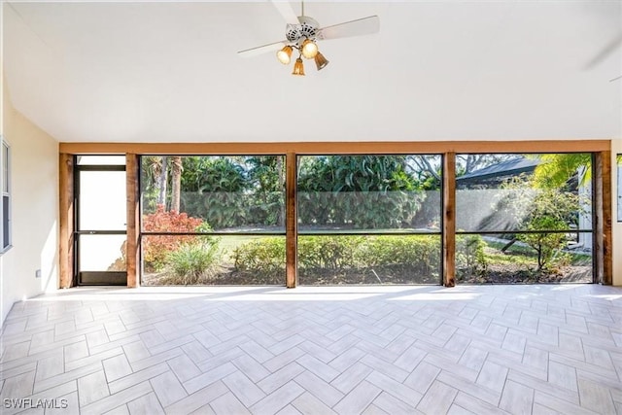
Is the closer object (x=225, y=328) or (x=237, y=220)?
(x=225, y=328)

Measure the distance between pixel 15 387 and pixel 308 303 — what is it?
2697 millimetres

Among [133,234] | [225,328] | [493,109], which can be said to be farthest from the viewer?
[133,234]

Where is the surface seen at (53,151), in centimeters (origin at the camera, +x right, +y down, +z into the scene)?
(-388, -85, 390)

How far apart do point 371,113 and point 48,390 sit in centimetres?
411

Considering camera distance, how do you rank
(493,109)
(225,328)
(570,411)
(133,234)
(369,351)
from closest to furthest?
1. (570,411)
2. (369,351)
3. (225,328)
4. (493,109)
5. (133,234)

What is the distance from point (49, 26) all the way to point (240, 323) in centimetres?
341

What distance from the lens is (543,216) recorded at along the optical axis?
4406 mm

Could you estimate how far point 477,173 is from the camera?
4.34 m

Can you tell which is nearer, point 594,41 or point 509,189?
point 594,41

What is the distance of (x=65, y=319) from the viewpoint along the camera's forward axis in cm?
300

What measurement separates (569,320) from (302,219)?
141 inches

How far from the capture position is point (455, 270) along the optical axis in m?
4.30

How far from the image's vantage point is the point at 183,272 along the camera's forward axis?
4.45 m

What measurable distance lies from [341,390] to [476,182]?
398 centimetres

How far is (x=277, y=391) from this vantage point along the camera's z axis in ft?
6.23

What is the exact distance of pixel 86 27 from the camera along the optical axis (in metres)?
2.37

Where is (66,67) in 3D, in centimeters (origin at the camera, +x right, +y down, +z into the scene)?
(-258, -148, 273)

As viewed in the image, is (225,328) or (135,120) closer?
(225,328)

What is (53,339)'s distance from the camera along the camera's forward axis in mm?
2564

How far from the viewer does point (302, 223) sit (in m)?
4.38

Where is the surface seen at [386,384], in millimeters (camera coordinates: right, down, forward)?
(571, 1341, 1959)

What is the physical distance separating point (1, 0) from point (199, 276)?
3.78m
